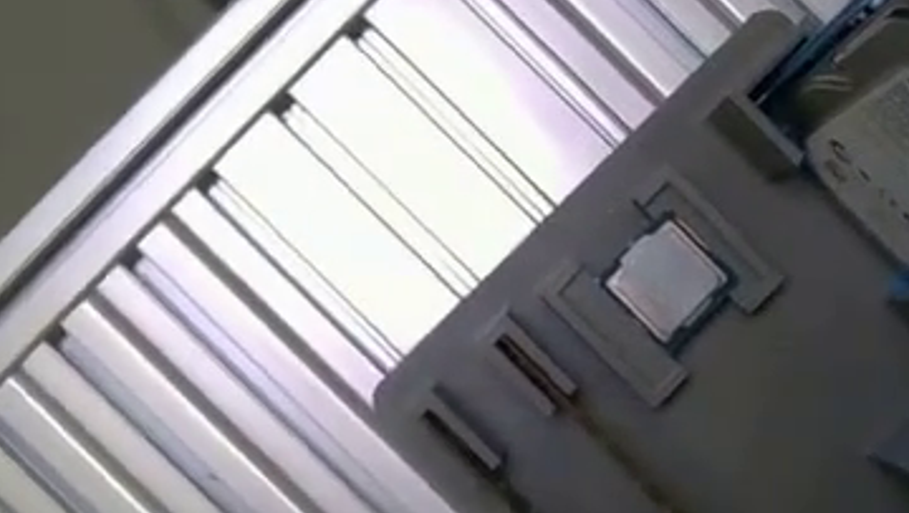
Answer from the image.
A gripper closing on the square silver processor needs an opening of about 3.3 cm.
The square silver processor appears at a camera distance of 34.7 cm.
